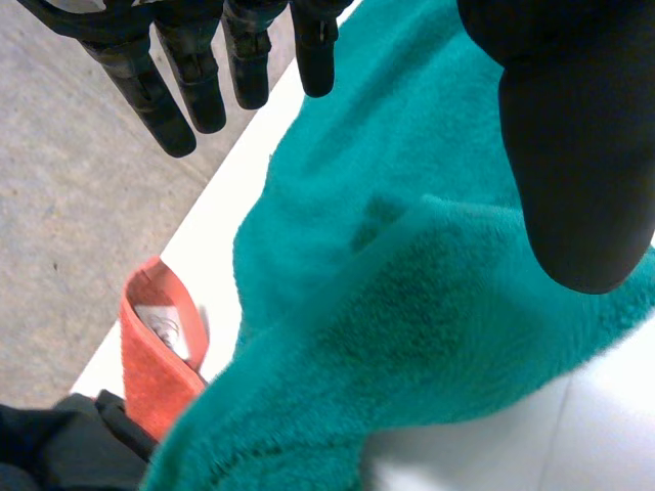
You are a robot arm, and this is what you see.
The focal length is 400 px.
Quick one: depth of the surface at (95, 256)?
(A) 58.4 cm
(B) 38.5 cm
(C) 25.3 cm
A
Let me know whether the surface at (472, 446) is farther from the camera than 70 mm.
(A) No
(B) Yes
B
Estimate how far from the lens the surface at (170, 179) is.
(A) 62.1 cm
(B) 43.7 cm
A
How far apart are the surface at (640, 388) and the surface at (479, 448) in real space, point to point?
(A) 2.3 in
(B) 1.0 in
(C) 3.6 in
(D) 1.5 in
A
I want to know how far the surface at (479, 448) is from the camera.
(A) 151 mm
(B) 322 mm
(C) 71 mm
A
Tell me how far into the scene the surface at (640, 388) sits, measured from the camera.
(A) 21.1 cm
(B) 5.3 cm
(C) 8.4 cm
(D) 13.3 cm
D
